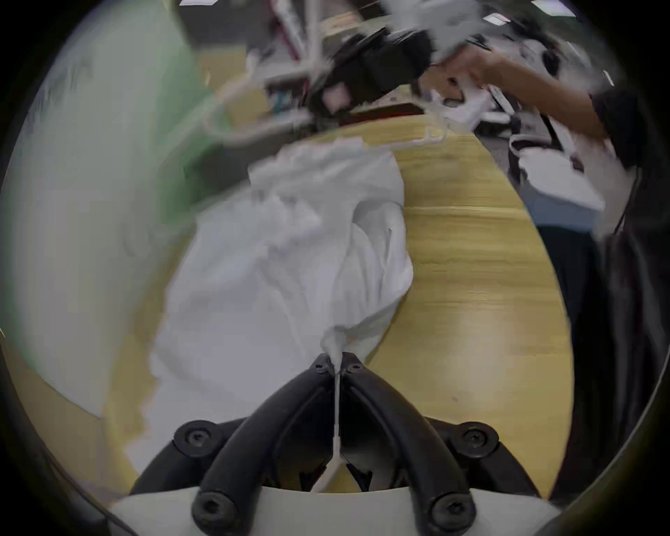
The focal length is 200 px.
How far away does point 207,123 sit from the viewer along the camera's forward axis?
1.657 ft

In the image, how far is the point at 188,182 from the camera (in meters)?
0.506

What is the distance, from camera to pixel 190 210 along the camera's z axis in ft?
1.719

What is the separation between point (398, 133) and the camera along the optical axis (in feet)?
1.323

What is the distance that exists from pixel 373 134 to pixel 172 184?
62.4cm

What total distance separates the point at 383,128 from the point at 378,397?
23.81 inches

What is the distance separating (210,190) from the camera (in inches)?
22.92

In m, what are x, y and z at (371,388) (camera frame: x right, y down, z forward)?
(0.015, 0.049, 0.071)

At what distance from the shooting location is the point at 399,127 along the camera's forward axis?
0.424m

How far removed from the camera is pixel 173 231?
474 mm

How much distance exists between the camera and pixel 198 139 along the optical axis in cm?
49.2

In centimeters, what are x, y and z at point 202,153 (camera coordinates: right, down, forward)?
(-47.0, -41.2, 52.3)

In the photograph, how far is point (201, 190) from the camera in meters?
0.554

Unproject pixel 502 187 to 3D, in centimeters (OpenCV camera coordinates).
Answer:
(22.5, -11.0, 18.8)
